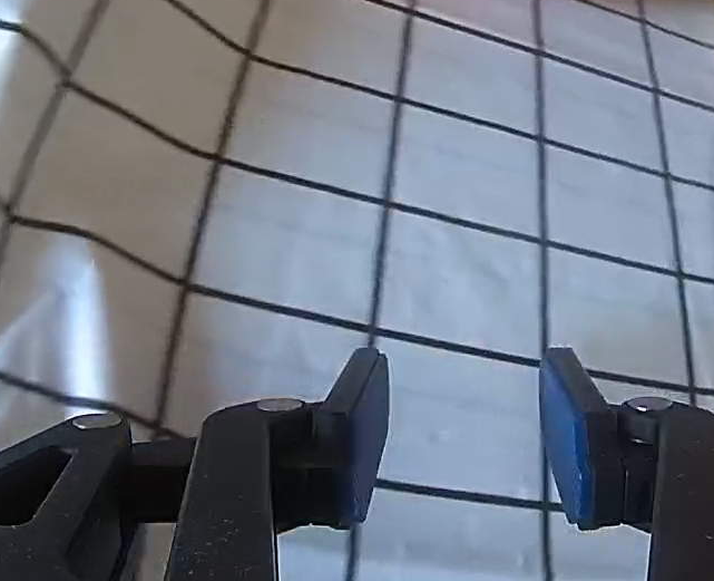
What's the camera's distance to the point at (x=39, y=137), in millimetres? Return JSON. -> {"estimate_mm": 193}
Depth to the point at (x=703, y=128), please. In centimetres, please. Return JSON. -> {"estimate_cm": 28.6}
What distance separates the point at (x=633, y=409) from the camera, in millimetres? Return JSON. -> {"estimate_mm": 105}
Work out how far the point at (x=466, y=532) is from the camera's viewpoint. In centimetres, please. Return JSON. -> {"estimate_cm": 19.4}
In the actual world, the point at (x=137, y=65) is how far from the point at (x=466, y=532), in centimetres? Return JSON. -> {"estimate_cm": 14.7}
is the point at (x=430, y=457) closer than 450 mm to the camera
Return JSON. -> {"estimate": true}
